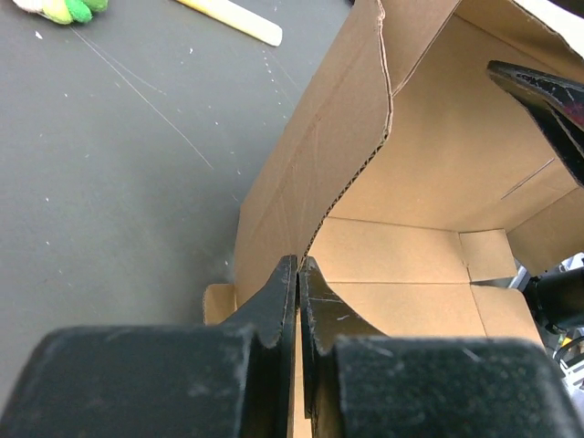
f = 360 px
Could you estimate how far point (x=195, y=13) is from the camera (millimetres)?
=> 339 mm.
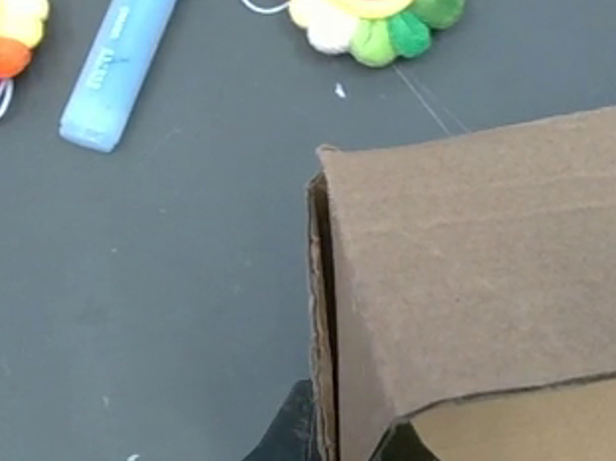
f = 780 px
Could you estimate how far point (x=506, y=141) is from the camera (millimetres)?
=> 119 mm.
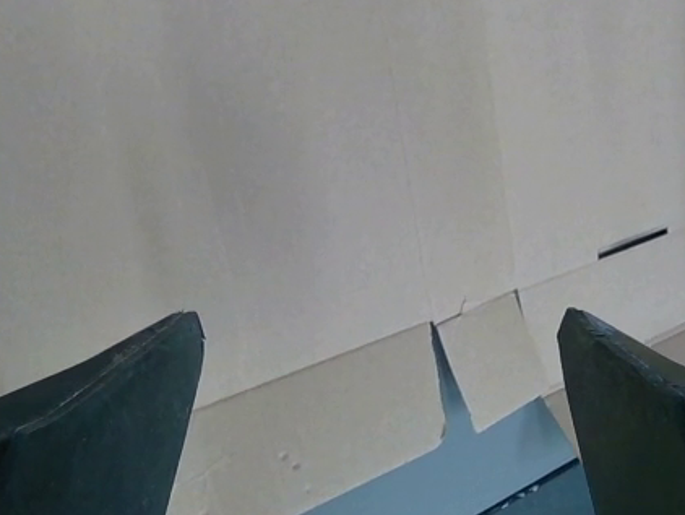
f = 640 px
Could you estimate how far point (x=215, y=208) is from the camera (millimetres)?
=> 261 mm.
